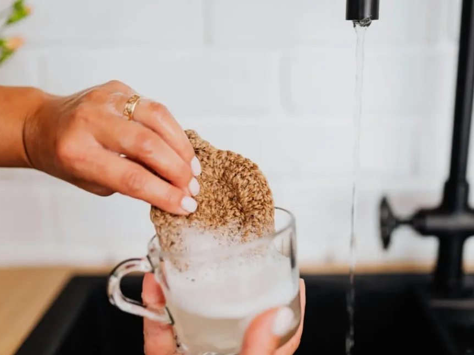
Estimate the distance from the camera to the beige crocheted sponge. Give it in centimetres. No need to be exact.
49 cm, roughly.
How far off is the glass mug @ column 218, row 287 from whoever took this picture? Give it in centimetres. No need to be exact.
Somewhere near 46 cm.
checking depth order, pixel column 123, row 182 or pixel column 252, row 101 nearer the camera?
Pixel column 123, row 182, I think.
Verify: pixel column 335, row 18 has smaller depth from the camera than pixel column 130, row 164.
no
How far is it from pixel column 123, row 182 over to the beige crocheted sponge @ column 221, row 199? Give it in centimetres. No need to be exact.
About 6 cm apart.
Estimate the distance that separates pixel column 335, row 18 and the glass mug @ column 218, row 287. Give it in centimetres. No need to be exact.
Just about 30 cm.
